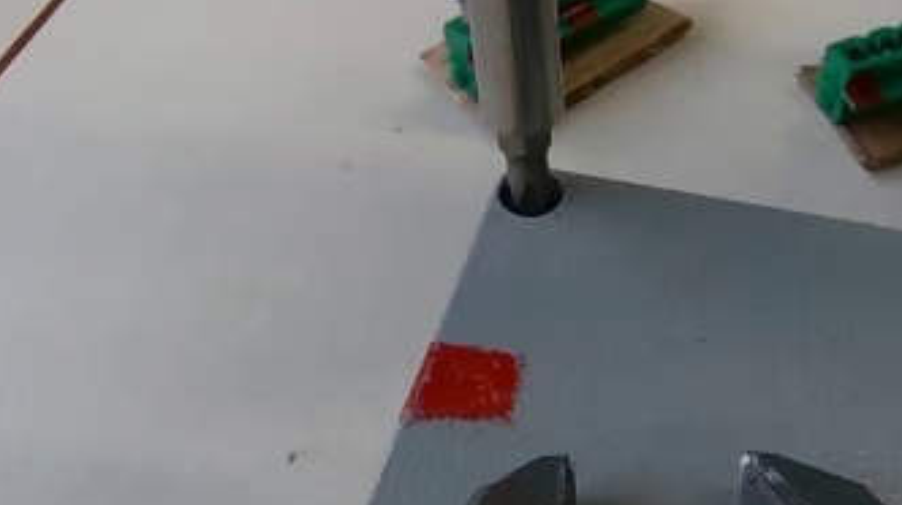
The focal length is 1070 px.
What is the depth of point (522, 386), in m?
0.11
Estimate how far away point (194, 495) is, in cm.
16.9
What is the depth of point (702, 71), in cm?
22.2
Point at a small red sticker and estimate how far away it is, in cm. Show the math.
Position in the image: (465, 381)
Edge pixels: (417, 381), (517, 390)
Apparent size = √((517 − 417)² + (390 − 381)²) = 100 px
Actual size ≈ 1.1 cm
Depth = focal length × actual size ÷ apparent size = 1070 × 1.1 ÷ 100 = 11.8 cm
